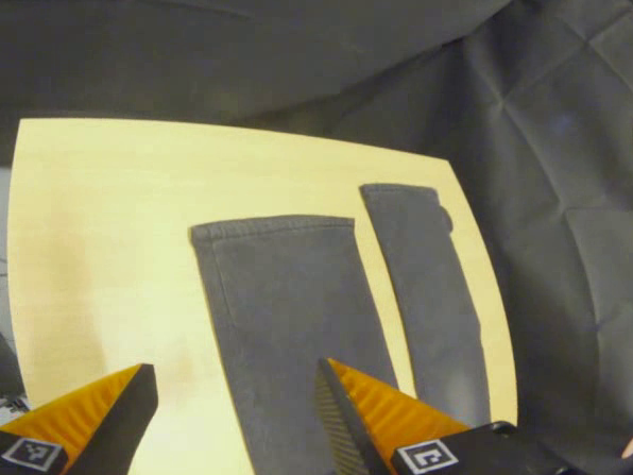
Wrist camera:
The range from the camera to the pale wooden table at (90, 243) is 26.3 centimeters.
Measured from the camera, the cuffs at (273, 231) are 38.9 centimeters away.
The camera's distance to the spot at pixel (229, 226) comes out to 35.7 centimeters.
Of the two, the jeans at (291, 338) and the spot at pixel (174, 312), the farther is the jeans at (291, 338).
